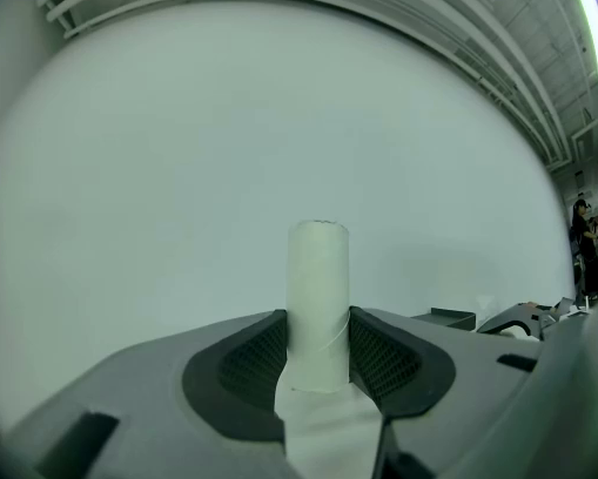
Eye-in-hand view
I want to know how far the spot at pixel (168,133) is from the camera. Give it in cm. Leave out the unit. 23.6
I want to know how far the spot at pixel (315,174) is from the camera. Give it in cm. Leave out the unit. 25.7
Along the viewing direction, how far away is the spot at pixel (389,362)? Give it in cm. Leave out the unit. 7.0
